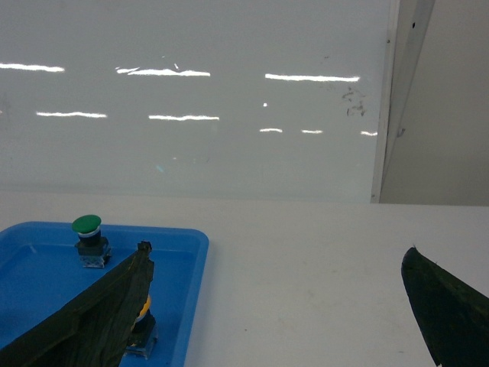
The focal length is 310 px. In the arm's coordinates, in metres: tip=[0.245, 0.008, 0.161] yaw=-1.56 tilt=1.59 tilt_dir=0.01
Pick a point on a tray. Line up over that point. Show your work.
Tray: pixel (195, 261)
Where the gripper would land: below the picture
Error right in the picture ≈ -0.085 m
Error up in the picture ≈ 0.258 m
Picture right, in the arm's axes = (cos(yaw), sin(yaw)) = (cos(-1.56), sin(-1.56)) = (0.011, -1.000)
Picture up, in the arm's axes = (-sin(yaw), cos(yaw)) = (1.000, 0.011)
Move = error right × picture right + error up × picture up = -0.085 × (0.011, -1.000) + 0.258 × (1.000, 0.011) = (0.257, 0.088) m
Goal = tip + move = (0.245, 0.008) + (0.257, 0.088) = (0.502, 0.096) m
Distance to move = √(0.257² + 0.088²) = 0.272 m
Lined up already (within 0.02 m)? 0.272 ≥ 0.02, so no
